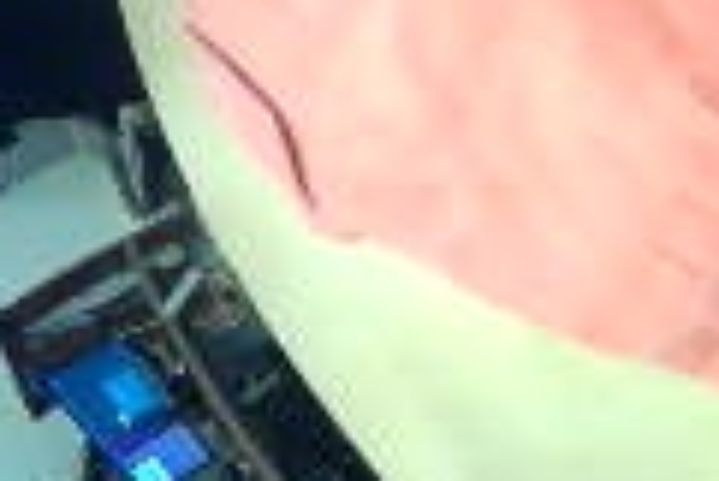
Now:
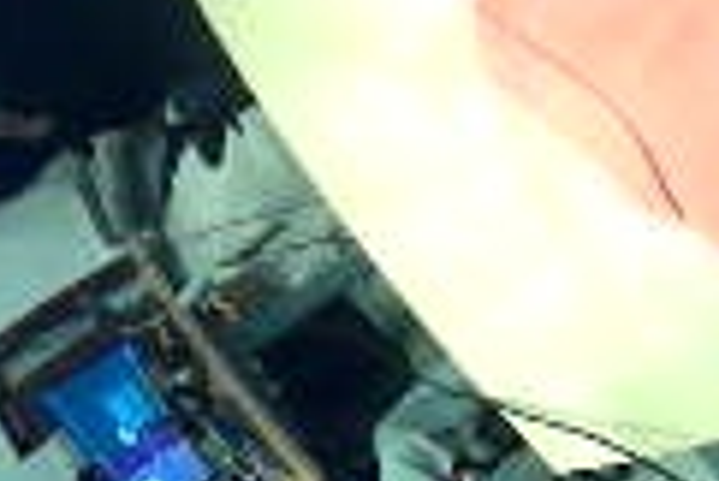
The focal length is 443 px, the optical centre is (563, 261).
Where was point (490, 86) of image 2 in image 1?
[321, 229]
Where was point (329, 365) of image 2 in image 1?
hidden
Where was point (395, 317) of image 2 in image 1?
hidden
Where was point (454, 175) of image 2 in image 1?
[316, 310]
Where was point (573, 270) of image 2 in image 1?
[440, 447]
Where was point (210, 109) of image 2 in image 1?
hidden
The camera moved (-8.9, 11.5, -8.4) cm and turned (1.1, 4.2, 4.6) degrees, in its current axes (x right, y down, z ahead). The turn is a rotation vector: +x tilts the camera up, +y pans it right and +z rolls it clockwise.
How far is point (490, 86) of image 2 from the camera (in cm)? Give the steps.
Same point in image 1: (321, 229)
Lens distortion: too large to triangulate
Depth by eye ≈ 28.2 cm
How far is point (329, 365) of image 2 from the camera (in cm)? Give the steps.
Same point in image 1: hidden, so can't triangulate
Depth by eye ≈ 188.7 cm
